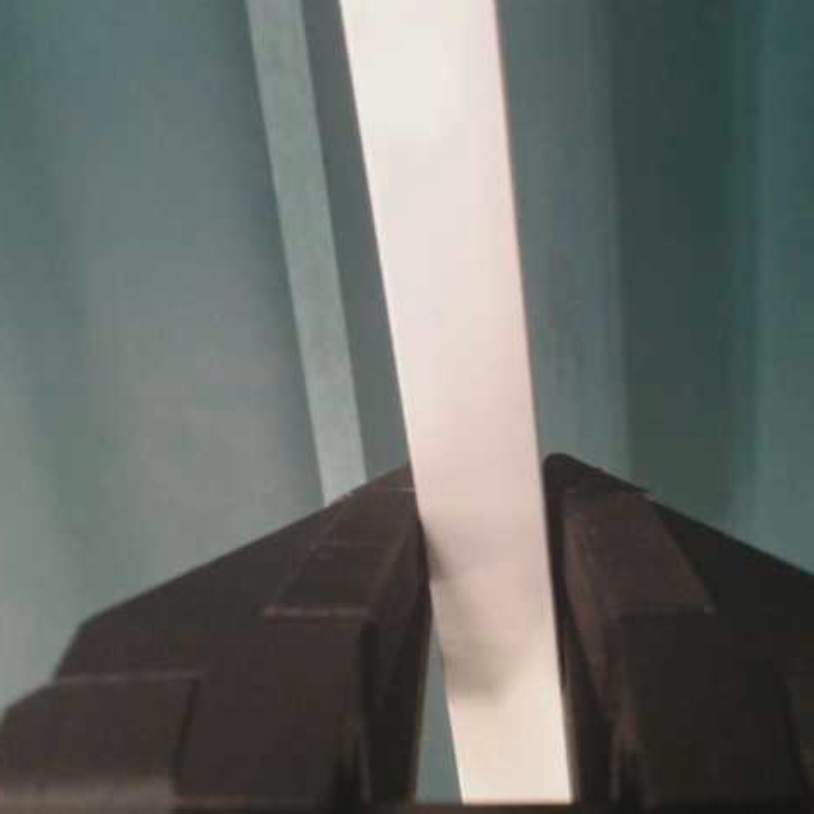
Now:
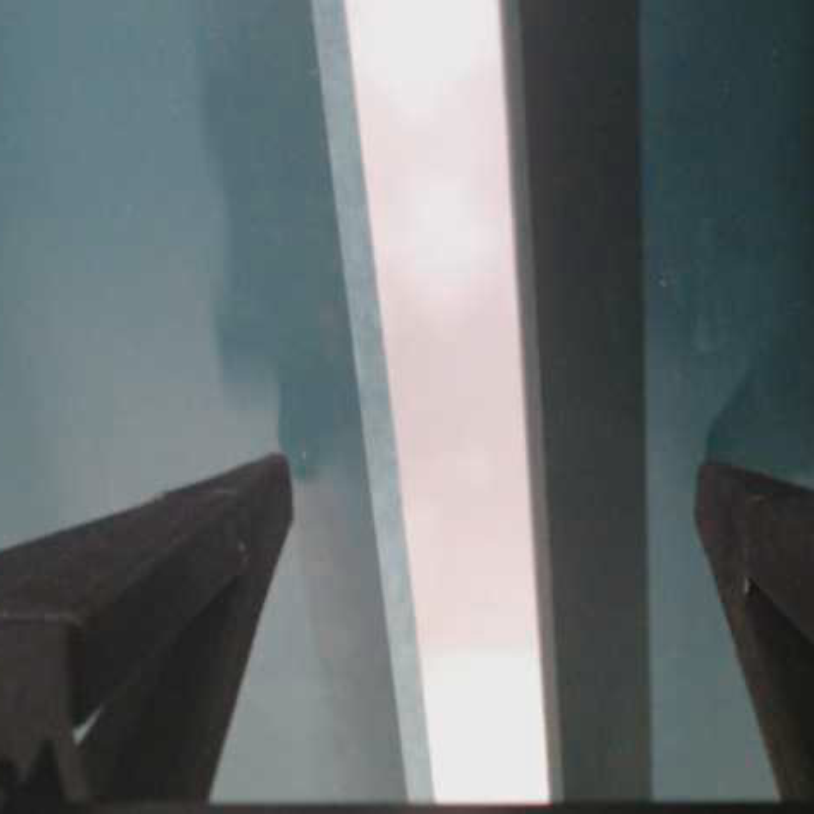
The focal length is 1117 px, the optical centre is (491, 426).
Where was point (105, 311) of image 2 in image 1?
[99, 143]
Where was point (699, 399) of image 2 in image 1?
hidden
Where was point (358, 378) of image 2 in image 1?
[275, 189]
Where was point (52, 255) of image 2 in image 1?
[61, 103]
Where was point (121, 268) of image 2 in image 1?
[109, 112]
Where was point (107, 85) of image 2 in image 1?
out of view
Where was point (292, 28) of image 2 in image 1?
out of view
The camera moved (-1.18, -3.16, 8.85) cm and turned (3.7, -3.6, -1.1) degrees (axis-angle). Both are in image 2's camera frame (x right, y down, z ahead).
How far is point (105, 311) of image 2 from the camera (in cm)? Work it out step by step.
Match in image 1: (99, 143)
Lens distortion: small
Without the rotation = (99, 143) rotated by (-3.7, 3.6, 1.1) degrees = (186, 217)
Disparity in y = 217 - 311 = -94 px
Pixels from centre = 217 - 426 = -209 px
Depth = (focal length * move down - pixels from centre * move ahead) / disparity = (1117 * (-3.16) - (-209) * 8.85) / (-94) = (-3529.72 - (-1849.65)) / (-94) = -1680.07 / (-94) = 17.9 cm
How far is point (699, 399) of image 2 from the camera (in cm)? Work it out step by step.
Match in image 1: hidden, so can't triangulate
Estimated depth: about 17.3 cm
